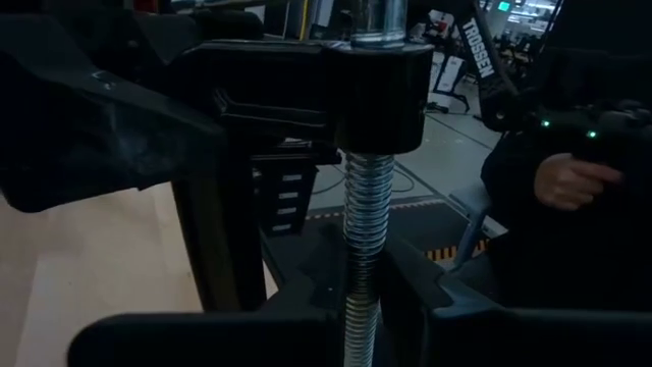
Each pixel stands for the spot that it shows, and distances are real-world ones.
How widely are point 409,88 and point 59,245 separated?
483 mm

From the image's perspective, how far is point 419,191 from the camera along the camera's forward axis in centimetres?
249.9

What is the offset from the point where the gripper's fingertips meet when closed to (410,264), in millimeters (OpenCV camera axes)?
(9, -1, -32)

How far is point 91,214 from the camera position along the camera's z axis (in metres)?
0.453

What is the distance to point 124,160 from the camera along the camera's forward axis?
0.372 ft

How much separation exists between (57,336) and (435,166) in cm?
300.7

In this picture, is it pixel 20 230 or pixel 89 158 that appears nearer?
pixel 89 158

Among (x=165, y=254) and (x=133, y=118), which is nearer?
(x=133, y=118)

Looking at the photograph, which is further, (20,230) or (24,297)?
(20,230)

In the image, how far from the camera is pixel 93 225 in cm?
43.8

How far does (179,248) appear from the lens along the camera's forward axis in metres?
0.437

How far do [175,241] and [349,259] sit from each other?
42.0cm

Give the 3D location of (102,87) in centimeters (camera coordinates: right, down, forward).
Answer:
(-7.1, -3.1, 10.3)

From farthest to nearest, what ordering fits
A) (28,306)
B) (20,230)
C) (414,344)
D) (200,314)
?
(20,230), (28,306), (414,344), (200,314)

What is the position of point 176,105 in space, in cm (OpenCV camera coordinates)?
(-4.9, -2.6, 10.5)

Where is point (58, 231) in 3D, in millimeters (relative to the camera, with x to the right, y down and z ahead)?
(-344, 58, 416)

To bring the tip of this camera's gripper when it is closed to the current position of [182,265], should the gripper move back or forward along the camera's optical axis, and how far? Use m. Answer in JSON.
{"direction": "forward", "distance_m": 0.303}

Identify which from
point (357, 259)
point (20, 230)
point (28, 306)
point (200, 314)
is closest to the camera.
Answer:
point (200, 314)

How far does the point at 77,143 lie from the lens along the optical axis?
0.108m

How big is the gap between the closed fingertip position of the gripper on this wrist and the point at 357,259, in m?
0.021

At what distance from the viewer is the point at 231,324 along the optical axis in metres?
0.035

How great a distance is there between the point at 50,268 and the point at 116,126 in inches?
14.71

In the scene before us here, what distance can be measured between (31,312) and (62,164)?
0.321 metres

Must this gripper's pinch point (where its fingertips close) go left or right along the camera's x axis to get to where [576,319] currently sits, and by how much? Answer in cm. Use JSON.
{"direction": "right", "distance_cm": 1.7}

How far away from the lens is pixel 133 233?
1.447ft

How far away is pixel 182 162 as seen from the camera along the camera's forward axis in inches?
4.26

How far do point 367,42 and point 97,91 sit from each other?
85mm
